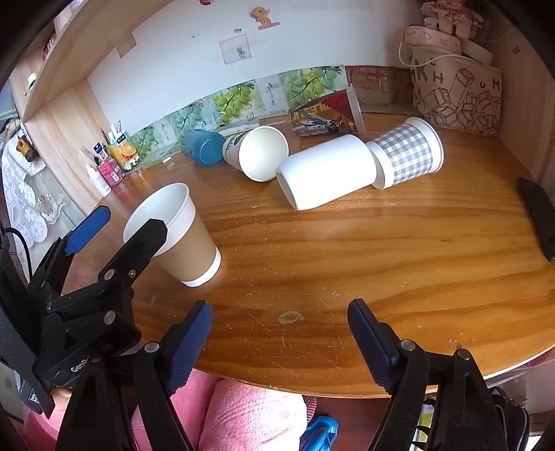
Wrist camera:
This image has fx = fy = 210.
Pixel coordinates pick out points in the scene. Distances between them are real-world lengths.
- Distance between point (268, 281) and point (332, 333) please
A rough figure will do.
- That's roughly 7 cm.
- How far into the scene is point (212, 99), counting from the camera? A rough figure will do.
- The depth is 45 cm.
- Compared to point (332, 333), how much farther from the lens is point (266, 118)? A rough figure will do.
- Around 31 cm, I think.
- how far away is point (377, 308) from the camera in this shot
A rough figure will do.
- Close to 14 cm.
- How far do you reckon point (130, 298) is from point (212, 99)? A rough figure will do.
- I'd say 57 cm.
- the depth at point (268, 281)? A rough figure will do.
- Looks like 18 cm.
